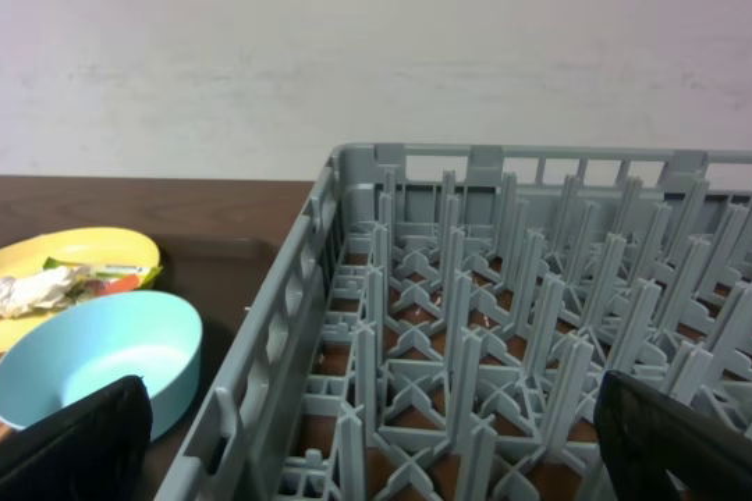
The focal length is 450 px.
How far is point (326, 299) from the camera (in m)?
0.366
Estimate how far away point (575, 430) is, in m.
0.269
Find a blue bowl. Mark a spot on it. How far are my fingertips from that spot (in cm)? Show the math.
Where the fingertips would meet: at (362, 414), depth ≈ 9.5 cm
Blue bowl: at (124, 334), depth ≈ 32.4 cm
Ahead = object depth - fingertip depth = 32.4 - 9.5 = 22.9 cm
Right of the fingertips ≈ -17.2 cm
Down from the fingertips ≈ 2.8 cm
Distance = sqrt(ahead^2 + right^2 + down^2) = sqrt(22.9^2 + (-17.2)^2 + 2.8^2) = 28.8 cm
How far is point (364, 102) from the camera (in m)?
0.559
